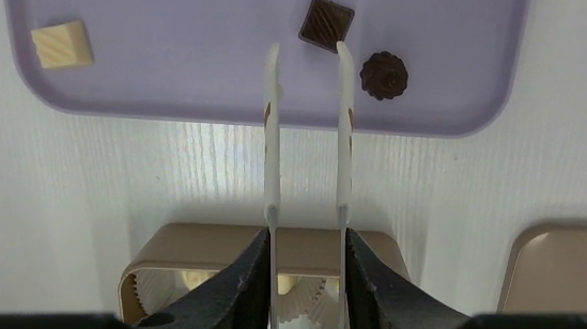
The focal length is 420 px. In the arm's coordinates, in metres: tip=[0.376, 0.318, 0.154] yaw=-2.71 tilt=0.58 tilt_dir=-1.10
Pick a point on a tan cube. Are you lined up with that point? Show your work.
Tan cube: pixel (61, 44)
Spot straight below the gripper: (314, 151)
Offset right in the image ≈ -0.150 m
Offset up in the image ≈ 0.070 m
Image right, in the arm's axes = (cos(yaw), sin(yaw)) = (cos(-2.71), sin(-2.71)) = (-0.908, -0.418)
Image up, in the arm's axes = (-sin(yaw), cos(yaw)) = (0.418, -0.908)
Move = offset right × image right + offset up × image up = -0.150 × (-0.908, -0.418) + 0.070 × (0.418, -0.908) = (0.165, -0.001) m
New position = tip + move = (0.376, 0.318) + (0.165, -0.001) = (0.541, 0.317) m
Length of the move = √(0.165² + (-0.001)²) = 0.165 m
Lined up (within 0.02 m)? 0.165 ≥ 0.02, so no
